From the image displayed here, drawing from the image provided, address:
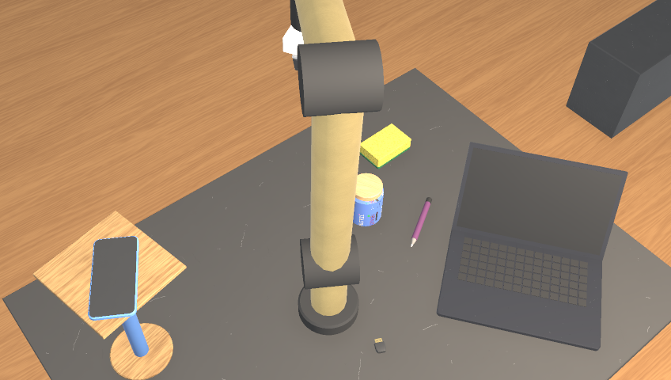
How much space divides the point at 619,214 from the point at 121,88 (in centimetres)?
202.0

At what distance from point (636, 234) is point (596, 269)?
1.199 metres

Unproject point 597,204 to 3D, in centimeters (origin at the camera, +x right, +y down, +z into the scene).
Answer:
(54.5, 3.1, 154.3)

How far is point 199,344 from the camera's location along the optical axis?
56.96 inches

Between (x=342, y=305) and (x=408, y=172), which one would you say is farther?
(x=408, y=172)

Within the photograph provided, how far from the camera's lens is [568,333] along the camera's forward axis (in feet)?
4.808

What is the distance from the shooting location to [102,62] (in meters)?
3.162

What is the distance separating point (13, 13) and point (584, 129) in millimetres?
2552

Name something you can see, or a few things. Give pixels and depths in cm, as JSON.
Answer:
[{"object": "marker", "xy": [421, 220], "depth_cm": 163.4}, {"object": "sponge", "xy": [384, 146], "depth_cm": 174.4}]

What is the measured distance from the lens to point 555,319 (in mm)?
1485

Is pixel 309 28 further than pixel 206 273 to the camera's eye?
No

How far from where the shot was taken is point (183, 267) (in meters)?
1.216

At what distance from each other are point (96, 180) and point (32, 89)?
605 mm

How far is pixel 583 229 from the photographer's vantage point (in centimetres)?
156.5

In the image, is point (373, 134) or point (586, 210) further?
point (373, 134)

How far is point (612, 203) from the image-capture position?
1.537 metres

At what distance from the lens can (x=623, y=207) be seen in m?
2.720

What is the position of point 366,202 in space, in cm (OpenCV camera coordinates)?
(6.6, 2.6, 156.9)
